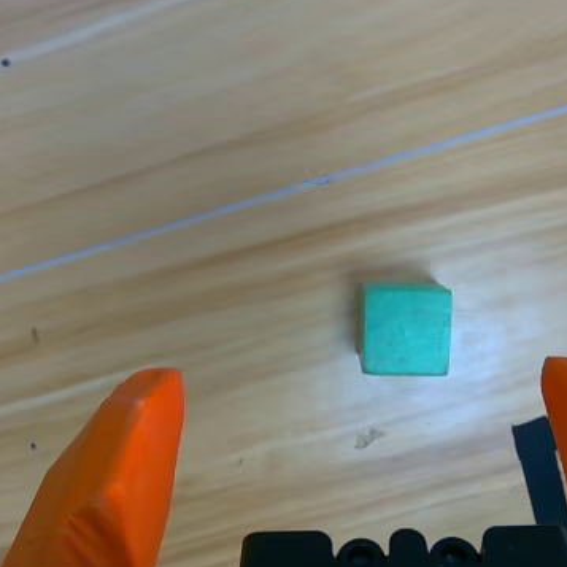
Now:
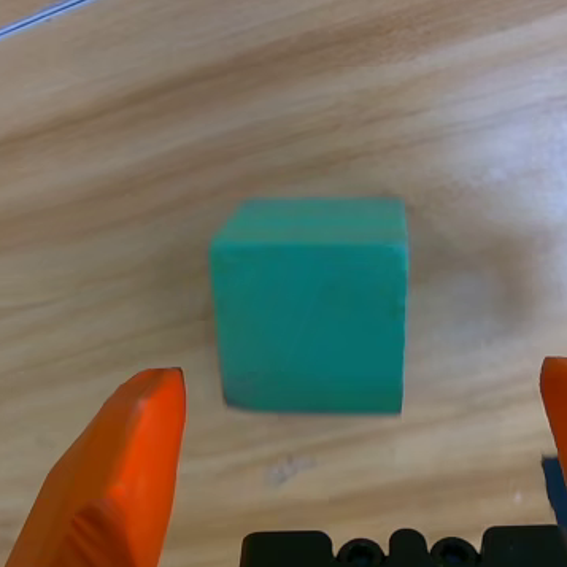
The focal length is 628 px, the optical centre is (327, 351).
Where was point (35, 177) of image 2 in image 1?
[252, 268]
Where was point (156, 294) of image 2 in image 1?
[306, 331]
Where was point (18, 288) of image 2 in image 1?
[229, 328]
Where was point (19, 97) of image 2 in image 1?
[252, 230]
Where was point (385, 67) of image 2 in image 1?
[430, 222]
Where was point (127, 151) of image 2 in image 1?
[302, 257]
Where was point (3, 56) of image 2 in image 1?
[248, 211]
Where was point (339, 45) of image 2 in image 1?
[409, 212]
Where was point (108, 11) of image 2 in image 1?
[303, 194]
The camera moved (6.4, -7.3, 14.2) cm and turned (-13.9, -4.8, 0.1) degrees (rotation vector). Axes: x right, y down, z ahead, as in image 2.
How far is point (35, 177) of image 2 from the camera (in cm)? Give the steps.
Match in image 1: (252, 268)
Lens distortion: small
Corrected for the turn = (252, 268) rotated by (13.9, 4.8, -0.1) degrees = (302, 106)
Shift in x = 302 - 35 = 267 px
Pixels from centre = 302 - 327 = -25 px
Depth = (focal length * move right - pixels from centre * move ahead) / shift = (628 * 6.4 - (-25) * 14.2) / 267 = (4019.2 - (-355)) / 267 = 4374.2 / 267 = 16.4 cm
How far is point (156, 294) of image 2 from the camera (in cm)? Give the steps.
Match in image 1: (306, 331)
Lens distortion: small
Corrected for the turn = (306, 331) rotated by (13.9, 4.8, -0.1) degrees = (359, 174)
Shift in x = 359 - 156 = 203 px
Pixels from centre = 359 - 327 = 32 px
Depth = (focal length * move right - pixels from centre * move ahead) / shift = (628 * 6.4 - 32 * 14.2) / 203 = (4019.2 - 454.4) / 203 = 3564.8 / 203 = 17.6 cm
